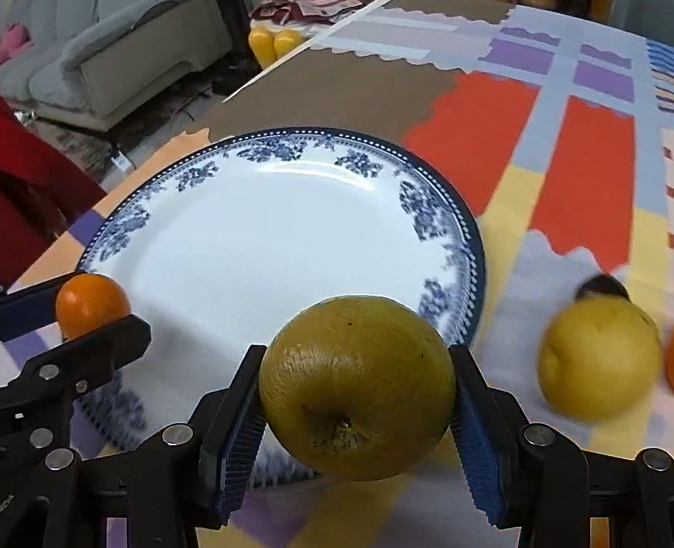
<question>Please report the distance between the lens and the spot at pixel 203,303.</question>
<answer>198 millimeters</answer>
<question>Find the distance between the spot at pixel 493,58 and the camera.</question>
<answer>333 millimeters</answer>
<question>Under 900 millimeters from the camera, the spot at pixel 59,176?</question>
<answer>Yes</answer>
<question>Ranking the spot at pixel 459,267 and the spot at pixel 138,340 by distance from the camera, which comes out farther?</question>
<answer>The spot at pixel 459,267</answer>
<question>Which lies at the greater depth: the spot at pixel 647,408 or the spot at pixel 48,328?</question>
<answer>The spot at pixel 48,328</answer>
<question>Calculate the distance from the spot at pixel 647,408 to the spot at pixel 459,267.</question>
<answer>108 millimeters</answer>
